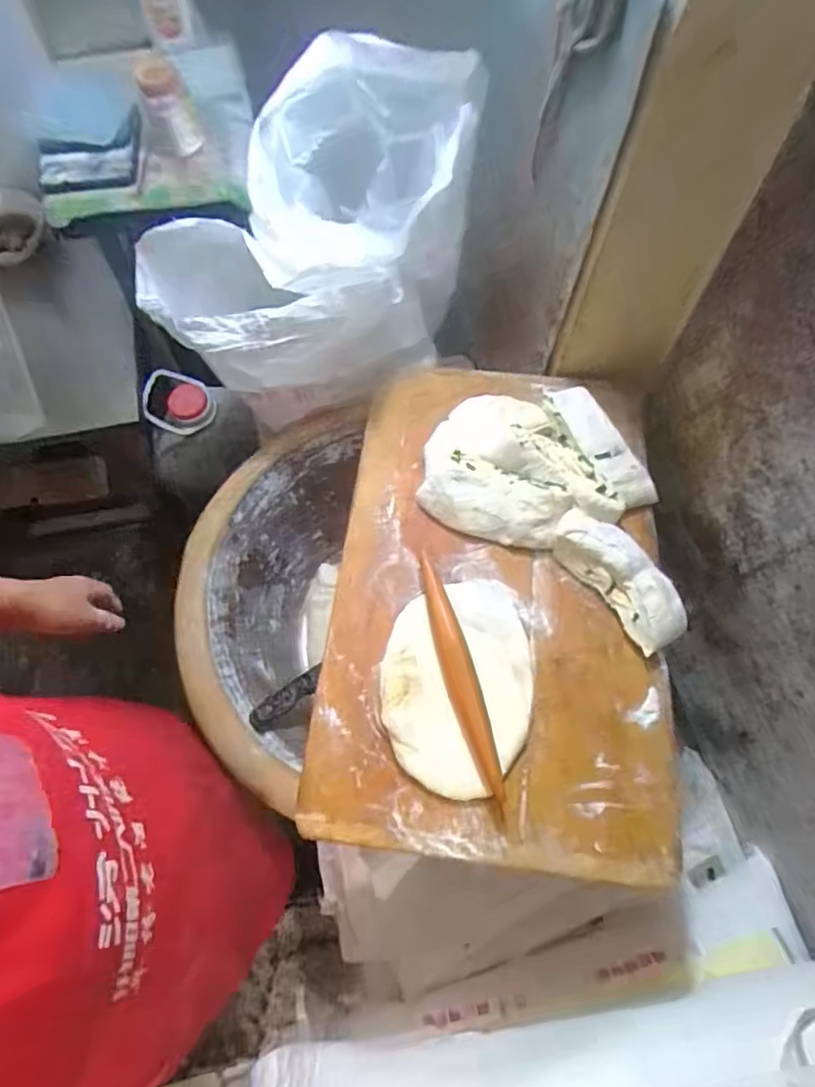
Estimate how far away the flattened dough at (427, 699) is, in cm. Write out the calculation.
Endpoints: (456, 582), (456, 801)
Actual size ≈ 24.9 cm
Apparent size = 801 - 582 = 219 px
Focal length ≈ 590 px
Depth = focal length * actual size / apparent size = 590 * 24.9 / 219 = 67.1 cm
